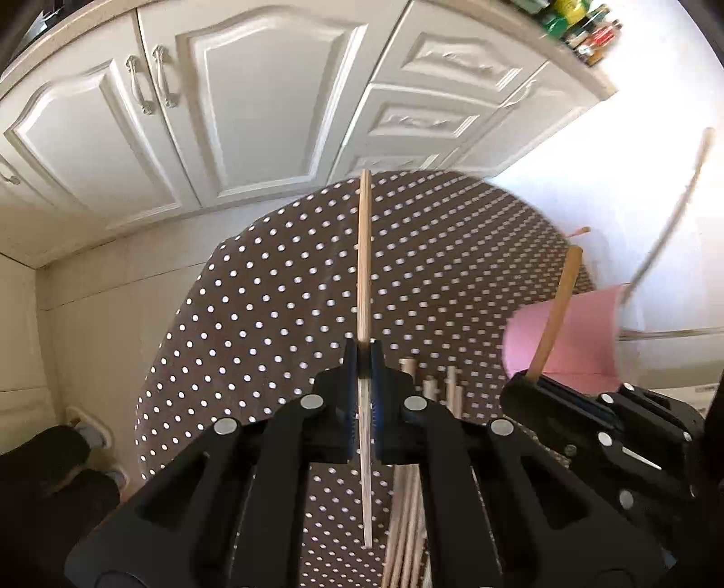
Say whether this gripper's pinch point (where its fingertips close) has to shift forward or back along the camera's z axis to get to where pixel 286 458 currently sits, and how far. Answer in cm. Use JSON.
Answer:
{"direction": "back", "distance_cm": 7.4}

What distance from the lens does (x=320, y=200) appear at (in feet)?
0.633

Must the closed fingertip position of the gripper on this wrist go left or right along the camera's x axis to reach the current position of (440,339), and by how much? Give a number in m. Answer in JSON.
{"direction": "right", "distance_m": 0.057}

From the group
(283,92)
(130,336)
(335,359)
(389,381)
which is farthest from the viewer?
(130,336)

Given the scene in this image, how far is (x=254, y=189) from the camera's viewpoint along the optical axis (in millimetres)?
752

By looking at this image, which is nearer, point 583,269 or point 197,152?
point 583,269

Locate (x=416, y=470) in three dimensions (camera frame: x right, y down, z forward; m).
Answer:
(0.039, 0.141, 0.169)

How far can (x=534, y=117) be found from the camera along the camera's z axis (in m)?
0.663

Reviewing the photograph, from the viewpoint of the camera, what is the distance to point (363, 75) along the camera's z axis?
0.433 m

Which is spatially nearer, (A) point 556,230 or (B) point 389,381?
(B) point 389,381

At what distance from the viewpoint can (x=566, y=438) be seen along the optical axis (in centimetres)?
7.0

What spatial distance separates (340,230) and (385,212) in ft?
0.130

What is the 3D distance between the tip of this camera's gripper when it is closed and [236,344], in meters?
0.083

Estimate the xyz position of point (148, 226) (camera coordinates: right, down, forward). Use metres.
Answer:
(-0.704, -0.175, 0.701)

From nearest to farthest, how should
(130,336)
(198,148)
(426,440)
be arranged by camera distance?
(426,440)
(198,148)
(130,336)

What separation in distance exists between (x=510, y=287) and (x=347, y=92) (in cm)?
48.3

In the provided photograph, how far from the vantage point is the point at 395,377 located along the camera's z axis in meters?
0.094

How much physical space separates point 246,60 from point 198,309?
41.3 centimetres

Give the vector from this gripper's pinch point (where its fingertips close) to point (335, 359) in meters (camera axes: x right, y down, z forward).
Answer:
(-0.018, 0.016, 0.043)

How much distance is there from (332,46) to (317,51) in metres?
0.026

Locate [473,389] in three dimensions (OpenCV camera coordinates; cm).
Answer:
(8.9, 8.8, 20.1)

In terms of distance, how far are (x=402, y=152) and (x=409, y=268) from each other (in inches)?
27.30

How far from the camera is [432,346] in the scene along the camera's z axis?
7.75 inches

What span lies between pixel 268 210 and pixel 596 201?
1142 millimetres

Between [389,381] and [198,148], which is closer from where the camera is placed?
[389,381]

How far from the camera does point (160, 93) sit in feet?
0.958

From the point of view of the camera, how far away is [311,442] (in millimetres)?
67
